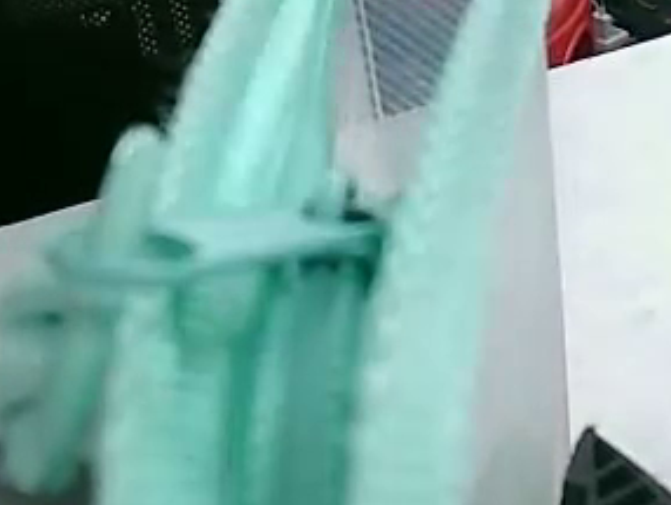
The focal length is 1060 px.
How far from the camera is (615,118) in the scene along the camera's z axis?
0.497m

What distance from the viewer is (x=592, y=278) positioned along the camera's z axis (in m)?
0.404

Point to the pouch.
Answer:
(423,113)

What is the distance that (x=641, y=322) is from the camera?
37.9cm

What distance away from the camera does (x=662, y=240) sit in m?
0.415

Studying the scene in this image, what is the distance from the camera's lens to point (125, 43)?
0.518 metres

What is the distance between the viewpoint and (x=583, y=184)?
456 millimetres
